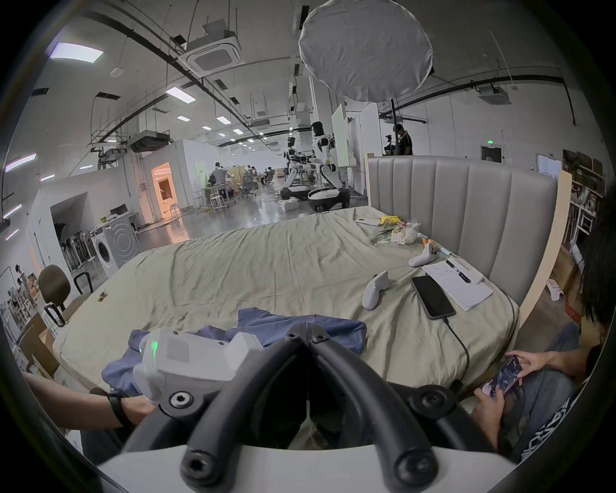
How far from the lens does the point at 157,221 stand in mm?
5592

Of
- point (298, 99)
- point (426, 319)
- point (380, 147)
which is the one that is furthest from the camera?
point (298, 99)

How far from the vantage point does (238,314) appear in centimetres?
44.2

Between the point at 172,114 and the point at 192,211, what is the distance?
4.375 meters

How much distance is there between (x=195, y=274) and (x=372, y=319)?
697mm

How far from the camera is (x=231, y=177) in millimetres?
6079

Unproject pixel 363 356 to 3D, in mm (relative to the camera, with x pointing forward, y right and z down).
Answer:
(308, 109, 218)

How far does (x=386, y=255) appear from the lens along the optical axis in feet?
2.082

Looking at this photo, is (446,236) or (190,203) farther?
(190,203)

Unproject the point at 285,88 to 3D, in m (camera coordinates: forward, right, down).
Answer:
(5.666, -0.957, -6.604)

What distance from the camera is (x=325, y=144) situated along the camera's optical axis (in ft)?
8.522

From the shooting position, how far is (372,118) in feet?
7.618

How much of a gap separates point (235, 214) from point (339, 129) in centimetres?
323.7

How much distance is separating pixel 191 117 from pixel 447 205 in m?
8.741

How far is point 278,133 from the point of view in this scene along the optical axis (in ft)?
21.197

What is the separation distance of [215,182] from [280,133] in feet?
10.943

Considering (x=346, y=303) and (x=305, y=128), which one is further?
(x=305, y=128)

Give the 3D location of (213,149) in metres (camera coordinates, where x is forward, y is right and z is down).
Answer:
(6.297, -4.012, -4.110)

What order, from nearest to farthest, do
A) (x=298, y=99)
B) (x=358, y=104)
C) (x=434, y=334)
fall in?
1. (x=434, y=334)
2. (x=358, y=104)
3. (x=298, y=99)

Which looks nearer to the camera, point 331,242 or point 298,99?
point 331,242

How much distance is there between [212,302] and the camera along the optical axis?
50.8 centimetres

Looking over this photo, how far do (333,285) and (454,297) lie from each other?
1.163 ft

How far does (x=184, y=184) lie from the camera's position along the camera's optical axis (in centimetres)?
580.4
